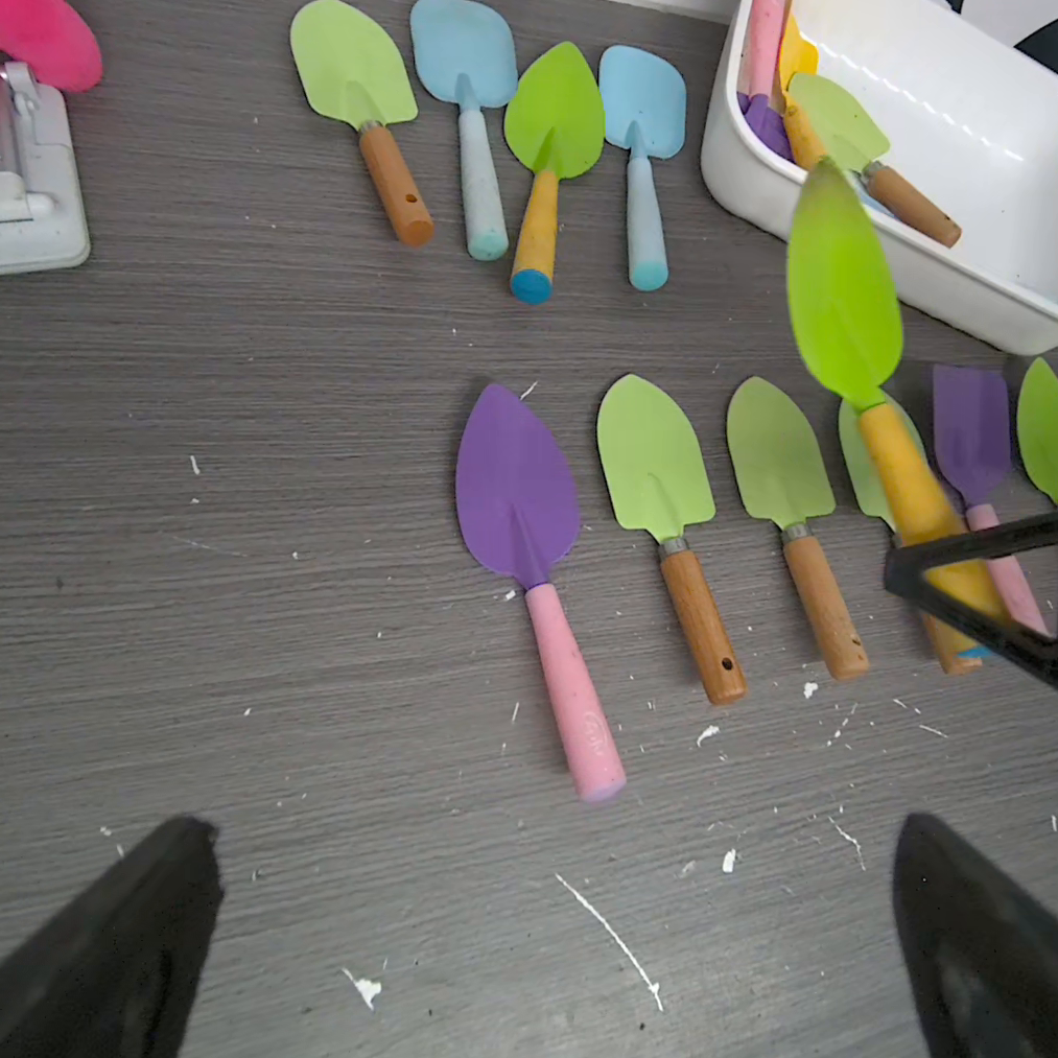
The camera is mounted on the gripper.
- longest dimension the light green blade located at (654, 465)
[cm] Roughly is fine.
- About 10 cm.
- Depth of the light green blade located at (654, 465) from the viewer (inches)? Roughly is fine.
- About 17 in.
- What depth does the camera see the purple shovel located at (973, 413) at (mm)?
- About 515 mm.
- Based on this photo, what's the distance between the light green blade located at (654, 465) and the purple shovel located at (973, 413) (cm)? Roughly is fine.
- About 26 cm.
